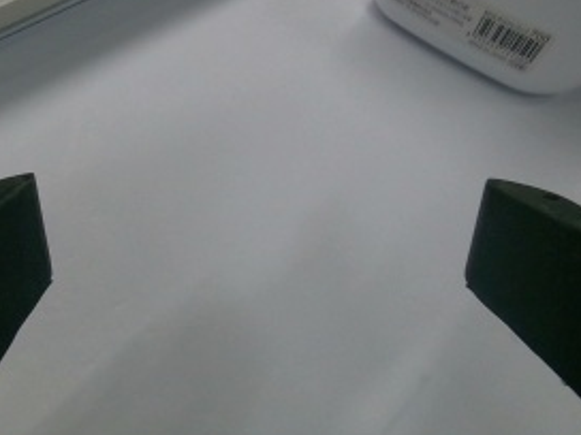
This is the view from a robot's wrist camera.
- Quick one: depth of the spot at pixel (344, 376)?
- Looks like 5.5 in.
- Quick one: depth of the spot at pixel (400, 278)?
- Looks like 6.3 in.
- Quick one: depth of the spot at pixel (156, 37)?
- Looks like 8.1 in.
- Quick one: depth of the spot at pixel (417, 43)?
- Looks like 9.0 in.
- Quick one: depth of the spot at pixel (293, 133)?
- Looks like 7.4 in.
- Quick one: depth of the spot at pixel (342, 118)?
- Looks like 7.7 in.
